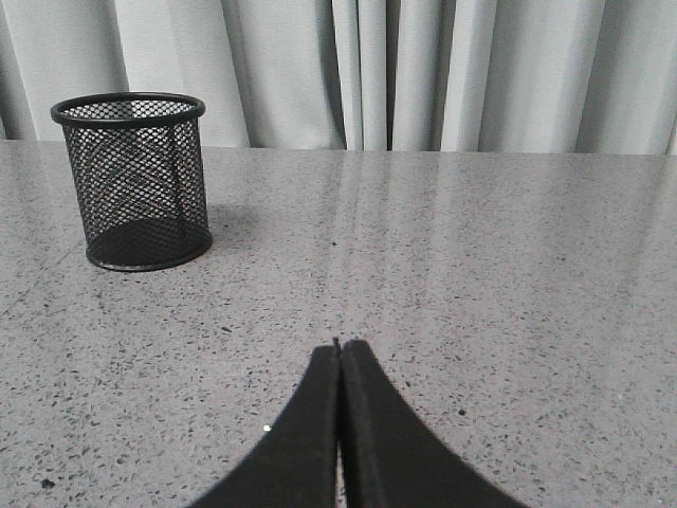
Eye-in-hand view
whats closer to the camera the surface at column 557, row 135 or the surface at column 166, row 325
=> surface at column 166, row 325
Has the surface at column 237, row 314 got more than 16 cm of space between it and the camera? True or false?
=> True
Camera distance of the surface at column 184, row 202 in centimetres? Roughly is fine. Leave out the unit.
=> 33
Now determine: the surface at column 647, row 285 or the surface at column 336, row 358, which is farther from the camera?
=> surface at column 647, row 285
